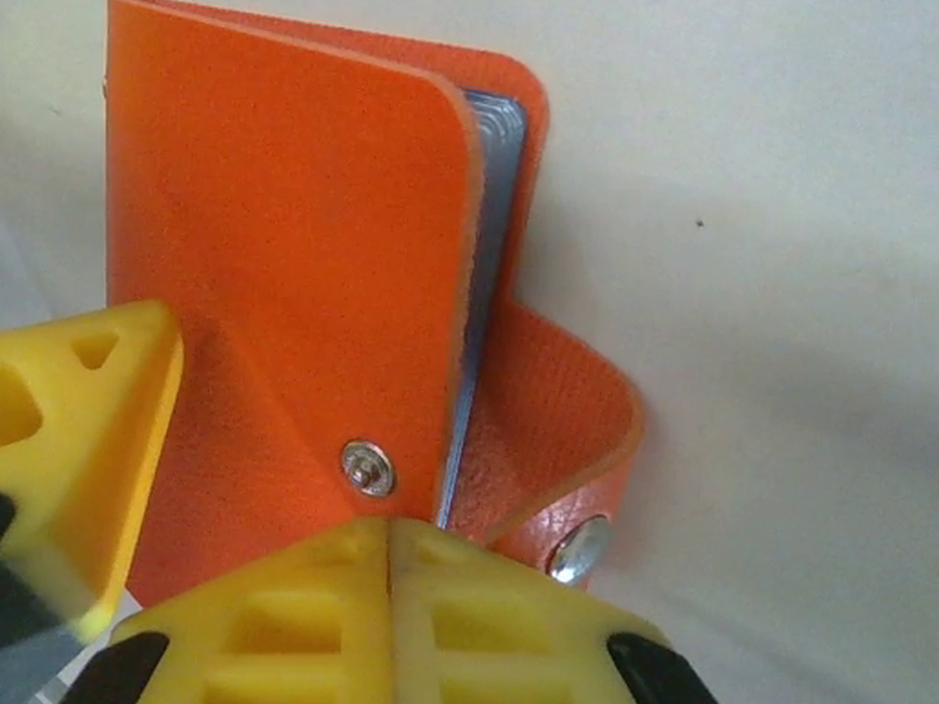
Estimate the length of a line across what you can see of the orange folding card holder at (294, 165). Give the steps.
Real size ≈ 6.5 cm
Edges: (351, 31), (386, 515)
Apparent size = √((386 − 351)² + (515 − 31)²) = 485 px
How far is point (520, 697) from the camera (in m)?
0.060
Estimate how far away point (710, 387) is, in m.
0.085
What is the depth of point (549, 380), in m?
0.093
